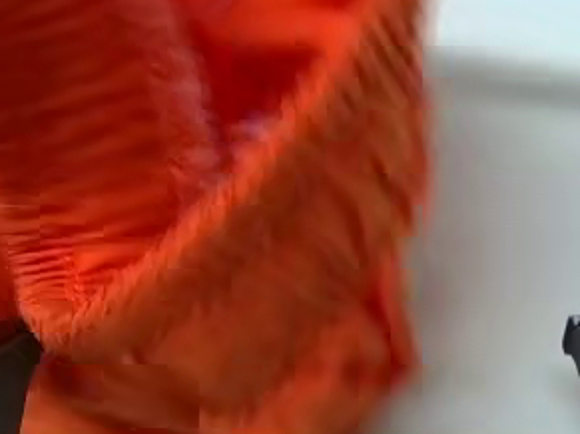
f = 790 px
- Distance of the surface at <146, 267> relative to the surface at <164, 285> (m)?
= 0.003
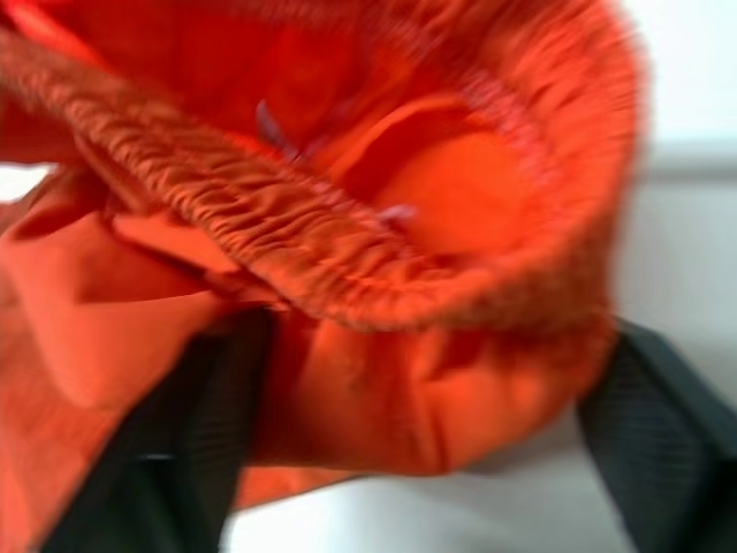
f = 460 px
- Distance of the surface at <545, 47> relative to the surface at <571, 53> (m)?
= 0.007
